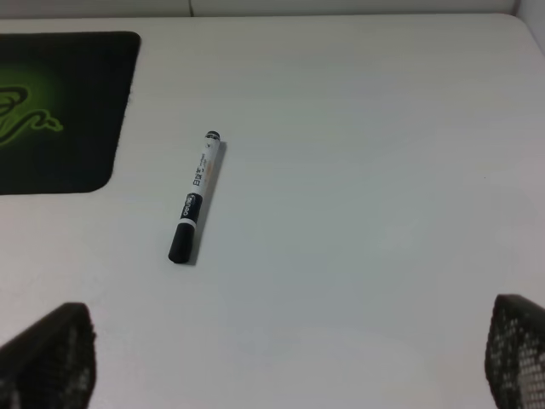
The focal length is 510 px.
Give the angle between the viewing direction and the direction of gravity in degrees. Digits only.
38
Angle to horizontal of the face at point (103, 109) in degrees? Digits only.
2
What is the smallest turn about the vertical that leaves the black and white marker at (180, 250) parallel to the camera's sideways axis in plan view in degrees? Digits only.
81
